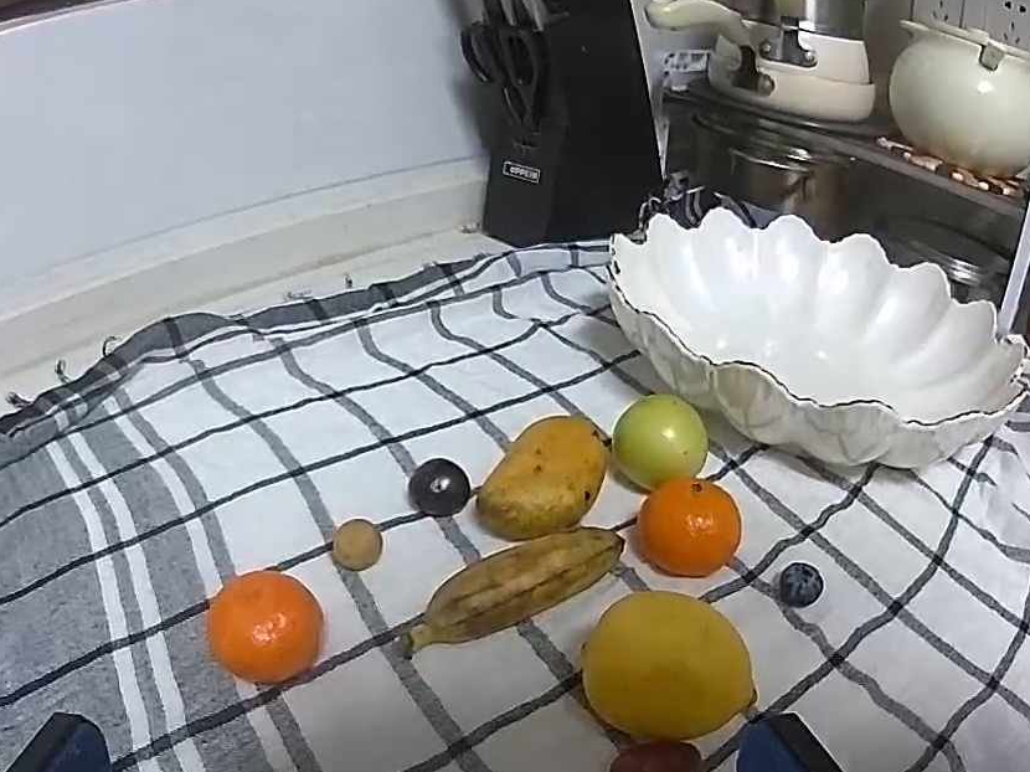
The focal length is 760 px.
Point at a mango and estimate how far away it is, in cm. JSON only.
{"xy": [546, 473], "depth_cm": 34.5}
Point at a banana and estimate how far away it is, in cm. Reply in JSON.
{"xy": [516, 586], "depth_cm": 30.4}
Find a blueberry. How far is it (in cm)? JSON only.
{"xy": [801, 581], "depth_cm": 31.0}
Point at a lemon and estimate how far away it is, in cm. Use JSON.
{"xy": [663, 664], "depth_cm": 24.4}
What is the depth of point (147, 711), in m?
0.285
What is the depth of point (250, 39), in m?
0.489
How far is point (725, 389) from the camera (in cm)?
36.5
